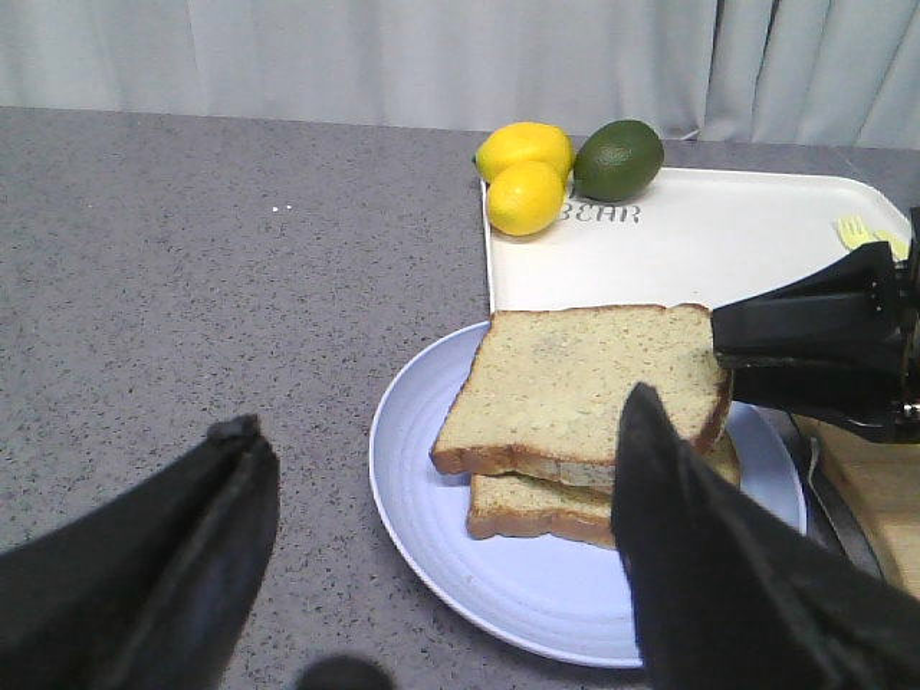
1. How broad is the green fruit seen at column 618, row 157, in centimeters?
8 centimeters.
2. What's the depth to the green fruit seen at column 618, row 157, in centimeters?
60 centimeters.
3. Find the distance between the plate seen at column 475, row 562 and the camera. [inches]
14 inches.
